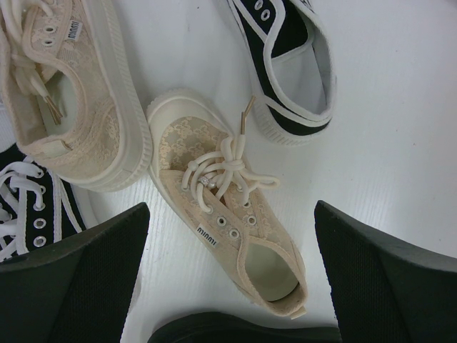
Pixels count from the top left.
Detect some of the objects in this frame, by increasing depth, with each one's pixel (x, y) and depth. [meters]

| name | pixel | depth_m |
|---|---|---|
| beige lace sneaker | [71, 100] | 0.228 |
| black and white sneaker | [38, 209] | 0.237 |
| beige lace sneaker | [201, 169] | 0.255 |
| black and white sneaker | [293, 77] | 0.297 |

